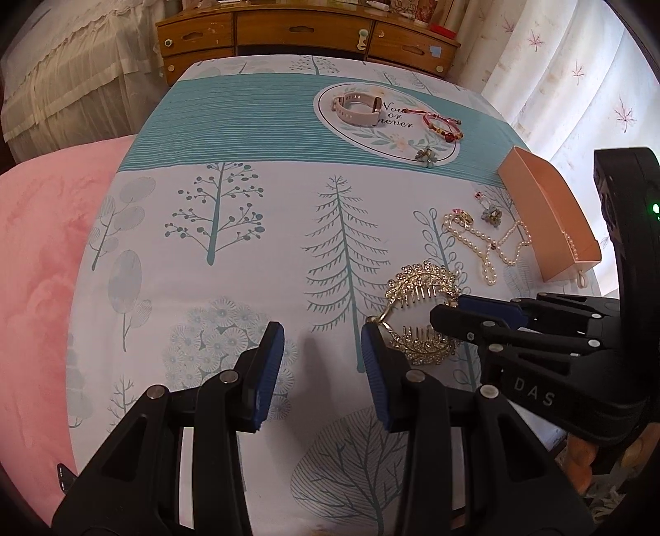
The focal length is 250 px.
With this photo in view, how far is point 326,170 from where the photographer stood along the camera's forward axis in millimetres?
227

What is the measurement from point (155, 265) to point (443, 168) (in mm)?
302

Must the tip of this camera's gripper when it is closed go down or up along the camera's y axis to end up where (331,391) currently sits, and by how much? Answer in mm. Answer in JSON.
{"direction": "down", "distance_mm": 49}

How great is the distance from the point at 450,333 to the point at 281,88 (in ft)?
1.18

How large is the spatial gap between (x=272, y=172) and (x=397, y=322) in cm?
16.6

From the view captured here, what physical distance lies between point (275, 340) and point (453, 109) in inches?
18.16

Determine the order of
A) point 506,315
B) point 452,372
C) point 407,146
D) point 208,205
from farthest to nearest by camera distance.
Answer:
1. point 407,146
2. point 208,205
3. point 452,372
4. point 506,315

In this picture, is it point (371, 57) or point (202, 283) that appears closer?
point (202, 283)

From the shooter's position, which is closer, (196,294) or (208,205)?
(196,294)

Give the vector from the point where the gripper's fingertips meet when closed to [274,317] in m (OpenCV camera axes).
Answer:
(-0.032, 0.003, 0.031)

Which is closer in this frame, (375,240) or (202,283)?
(202,283)

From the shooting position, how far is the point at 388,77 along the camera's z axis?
0.37m

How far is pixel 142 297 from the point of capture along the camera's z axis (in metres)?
0.15

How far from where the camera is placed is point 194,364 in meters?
0.14

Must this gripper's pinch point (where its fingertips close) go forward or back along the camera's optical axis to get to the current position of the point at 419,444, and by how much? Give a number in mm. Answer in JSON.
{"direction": "back", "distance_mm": 82}

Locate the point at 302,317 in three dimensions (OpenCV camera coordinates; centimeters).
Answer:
(-1.3, 3.9, 16.3)

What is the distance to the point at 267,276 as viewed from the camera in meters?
0.17

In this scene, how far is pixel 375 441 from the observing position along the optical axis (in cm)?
13.0

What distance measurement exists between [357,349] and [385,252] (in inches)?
3.07

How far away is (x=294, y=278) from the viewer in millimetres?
175

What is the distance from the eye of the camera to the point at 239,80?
1.007 ft

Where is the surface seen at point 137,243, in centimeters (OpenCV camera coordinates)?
(-15.6, -1.3, 17.0)

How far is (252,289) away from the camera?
0.550ft

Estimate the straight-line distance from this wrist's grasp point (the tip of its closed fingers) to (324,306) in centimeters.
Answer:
3.8

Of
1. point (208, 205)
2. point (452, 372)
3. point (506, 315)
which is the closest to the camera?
point (506, 315)

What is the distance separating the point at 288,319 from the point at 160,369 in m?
0.10

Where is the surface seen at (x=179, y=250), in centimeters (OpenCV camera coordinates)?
(-11.1, -0.7, 17.3)
